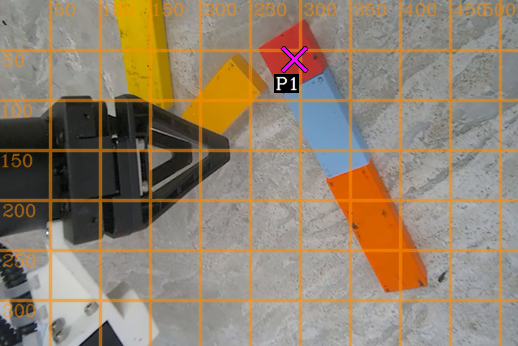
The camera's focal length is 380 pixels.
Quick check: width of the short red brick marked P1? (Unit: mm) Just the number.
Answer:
32
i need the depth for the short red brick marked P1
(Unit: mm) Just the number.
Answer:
222
